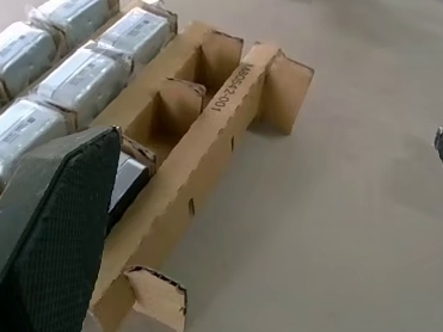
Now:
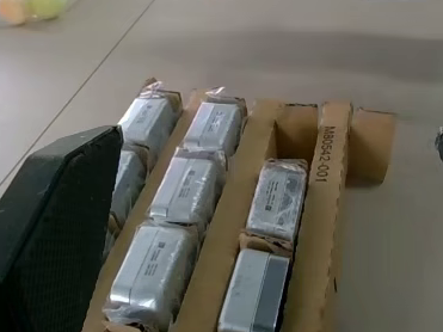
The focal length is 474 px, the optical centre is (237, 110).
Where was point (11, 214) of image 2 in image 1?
on the gripper
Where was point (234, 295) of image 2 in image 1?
hidden
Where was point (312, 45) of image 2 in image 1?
out of view
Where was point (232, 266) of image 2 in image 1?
hidden
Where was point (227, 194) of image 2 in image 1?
[127, 92]
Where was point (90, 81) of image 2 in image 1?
out of view
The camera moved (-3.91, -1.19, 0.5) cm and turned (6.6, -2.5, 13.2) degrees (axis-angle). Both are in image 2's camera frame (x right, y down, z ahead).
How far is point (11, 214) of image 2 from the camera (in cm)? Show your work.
Match in image 1: it moves with the camera, so can't triangulate
Estimated depth ~ 6.4 cm
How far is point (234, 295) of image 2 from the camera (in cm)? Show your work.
Match in image 1: hidden, so can't triangulate
Estimated depth ~ 19.3 cm
